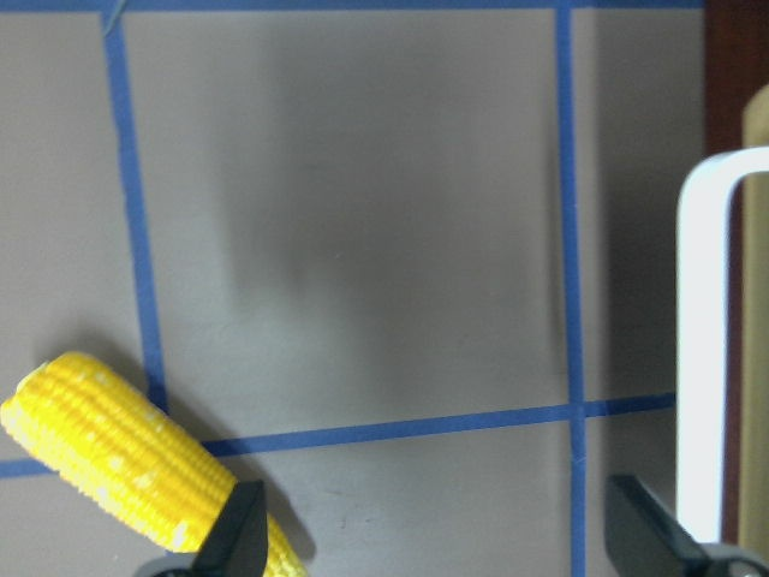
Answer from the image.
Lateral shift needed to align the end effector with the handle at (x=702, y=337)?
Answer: Right by 8.9 cm.
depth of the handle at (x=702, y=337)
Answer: 18.0 cm.
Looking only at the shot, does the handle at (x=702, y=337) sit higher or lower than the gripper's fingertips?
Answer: Higher.
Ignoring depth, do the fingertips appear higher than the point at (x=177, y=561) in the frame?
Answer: Yes.
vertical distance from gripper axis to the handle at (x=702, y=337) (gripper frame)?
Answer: Up by 4.0 cm.
